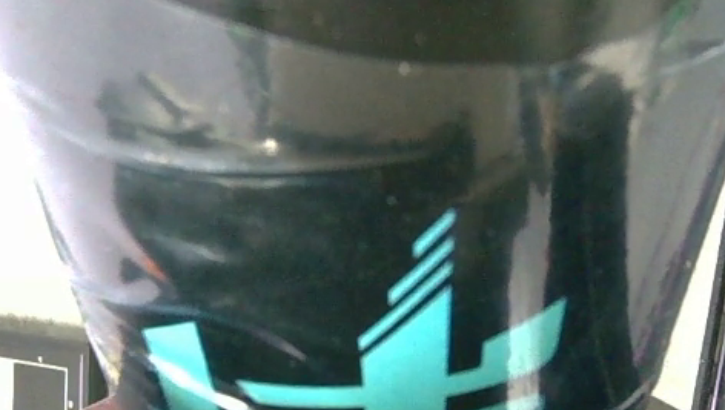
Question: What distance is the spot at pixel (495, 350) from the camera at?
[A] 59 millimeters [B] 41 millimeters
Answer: A

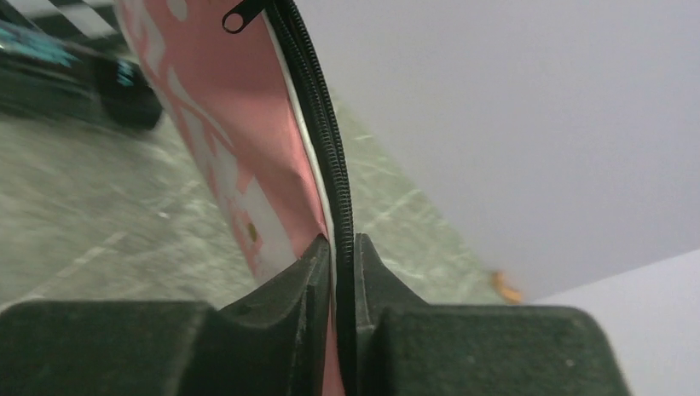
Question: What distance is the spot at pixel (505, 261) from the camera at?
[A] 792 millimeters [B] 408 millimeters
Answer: A

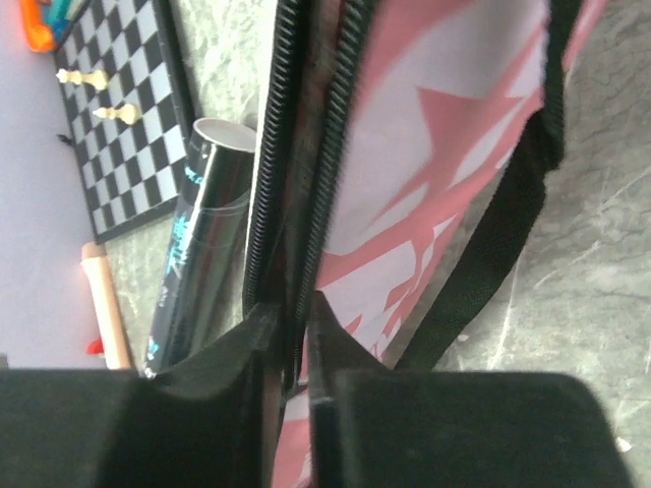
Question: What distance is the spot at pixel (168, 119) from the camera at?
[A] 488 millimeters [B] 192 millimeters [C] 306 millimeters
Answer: A

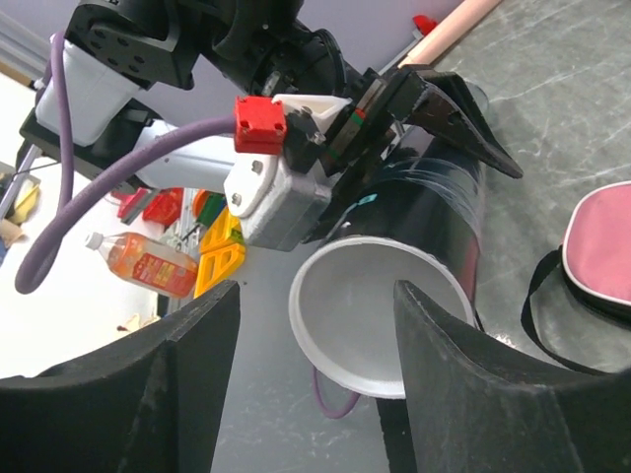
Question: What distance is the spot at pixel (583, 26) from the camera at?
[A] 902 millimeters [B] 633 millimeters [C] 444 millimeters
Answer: C

